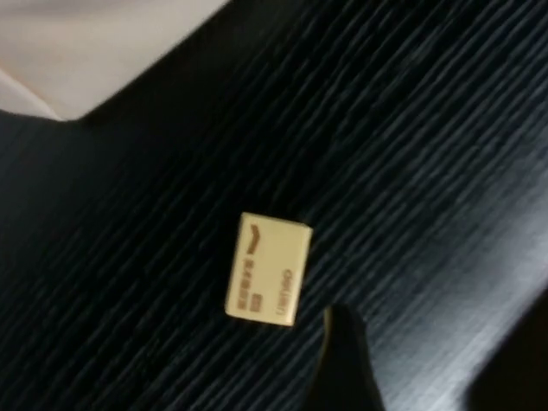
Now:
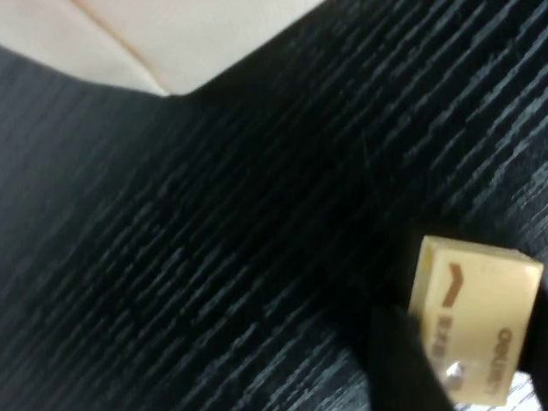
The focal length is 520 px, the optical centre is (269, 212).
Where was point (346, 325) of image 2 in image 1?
[201, 275]
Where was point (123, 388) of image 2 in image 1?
[42, 335]
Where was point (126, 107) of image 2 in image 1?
[38, 131]
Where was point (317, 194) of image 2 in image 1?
[175, 185]
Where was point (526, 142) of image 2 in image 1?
[305, 146]
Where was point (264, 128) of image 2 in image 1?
[136, 142]
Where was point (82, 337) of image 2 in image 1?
[10, 299]
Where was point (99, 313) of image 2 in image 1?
[22, 280]
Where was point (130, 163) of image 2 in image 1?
[42, 170]
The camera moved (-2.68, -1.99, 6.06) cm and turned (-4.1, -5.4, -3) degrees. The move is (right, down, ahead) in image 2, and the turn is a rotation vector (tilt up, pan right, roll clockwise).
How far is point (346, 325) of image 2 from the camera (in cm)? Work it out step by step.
In image 1: (201, 275)
Lens distortion: small
Without the rotation = (201, 275) rotated by (4.1, 5.4, 3) degrees = (248, 235)
Disparity in x = 248 − 346 = -98 px
Pixels from centre = 248 − 269 = -21 px
Depth = (focal length × move right − pixels from centre × move ahead) ÷ disparity = (520 × (-2.68) − (-21) × 6.06) ÷ (-98) = (-1393.6 − (-127.26)) ÷ (-98) = -1266.34 ÷ (-98) = 12.9 cm
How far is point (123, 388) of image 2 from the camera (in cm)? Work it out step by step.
In image 1: (42, 335)
Lens distortion: small
Without the rotation = (42, 335) rotated by (4.1, 5.4, 3) degrees = (96, 283)
Disparity in y = 283 − 388 = -105 px
Pixels from centre = 283 − 212 = 71 px
Depth = (focal length × move down − pixels from centre × move ahead) ÷ disparity = (520 × (-1.99) − 71 × 6.06) ÷ (-105) = (-1034.8 − 430.26) ÷ (-105) = -1465.06 ÷ (-105) = 14.0 cm
